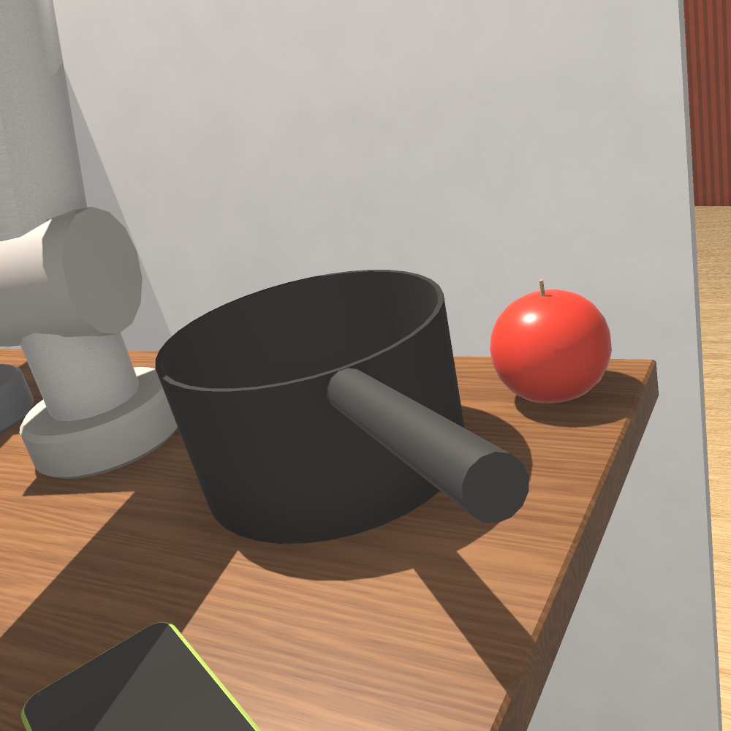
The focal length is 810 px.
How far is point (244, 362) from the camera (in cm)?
54.6
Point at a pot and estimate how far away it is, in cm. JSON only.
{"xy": [297, 429], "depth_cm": 40.3}
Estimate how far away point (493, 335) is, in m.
0.506
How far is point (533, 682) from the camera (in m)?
0.337
